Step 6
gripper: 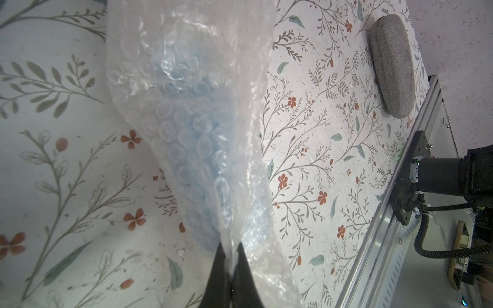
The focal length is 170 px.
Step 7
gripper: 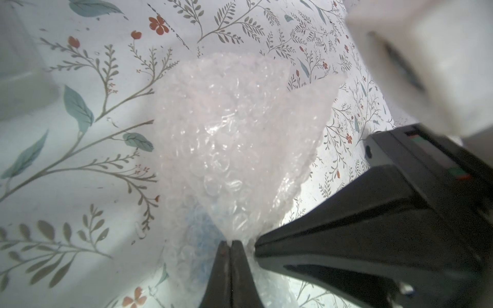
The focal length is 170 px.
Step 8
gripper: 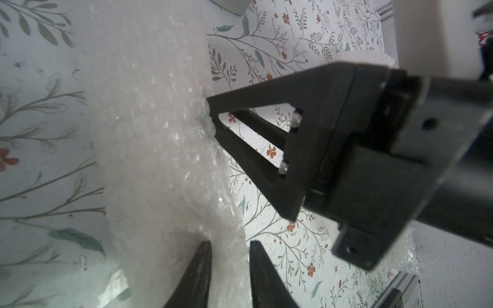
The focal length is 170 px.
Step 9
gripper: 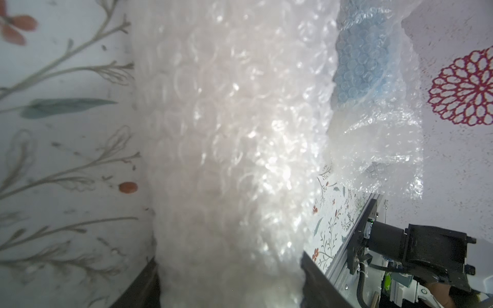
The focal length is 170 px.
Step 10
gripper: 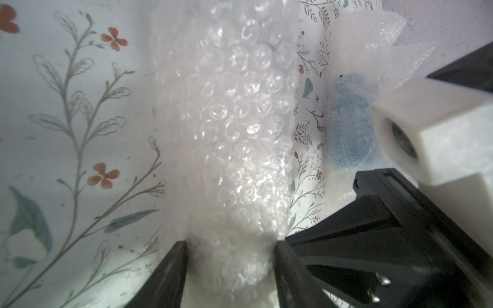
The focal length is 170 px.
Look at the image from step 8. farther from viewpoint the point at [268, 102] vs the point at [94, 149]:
The point at [94, 149]
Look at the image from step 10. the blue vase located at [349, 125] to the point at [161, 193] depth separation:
4.6 in
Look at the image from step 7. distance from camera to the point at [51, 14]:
4.3 in
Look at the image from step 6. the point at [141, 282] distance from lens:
4.8 in
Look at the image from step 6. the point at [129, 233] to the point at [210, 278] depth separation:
2.0 in
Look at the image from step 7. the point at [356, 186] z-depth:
3.3 in
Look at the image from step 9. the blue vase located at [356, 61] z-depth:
7.4 in
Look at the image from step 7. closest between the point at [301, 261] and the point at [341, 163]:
The point at [301, 261]
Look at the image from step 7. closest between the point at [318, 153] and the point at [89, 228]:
The point at [89, 228]
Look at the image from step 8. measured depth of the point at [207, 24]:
7.1 in
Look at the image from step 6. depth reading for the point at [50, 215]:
4.0 in
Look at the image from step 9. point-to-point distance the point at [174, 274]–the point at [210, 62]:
2.7 in
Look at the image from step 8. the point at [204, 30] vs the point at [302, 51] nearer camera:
The point at [204, 30]
